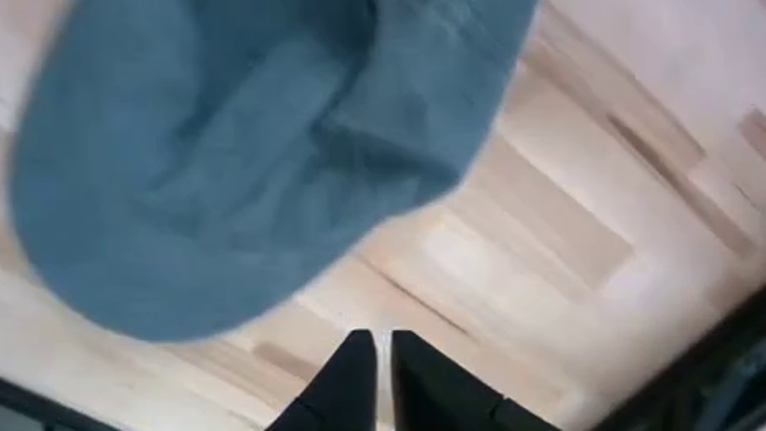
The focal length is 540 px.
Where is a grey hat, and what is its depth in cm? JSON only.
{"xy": [263, 106], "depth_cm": 22.9}
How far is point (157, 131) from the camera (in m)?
0.233
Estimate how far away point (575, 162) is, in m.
0.285
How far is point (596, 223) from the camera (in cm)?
30.4
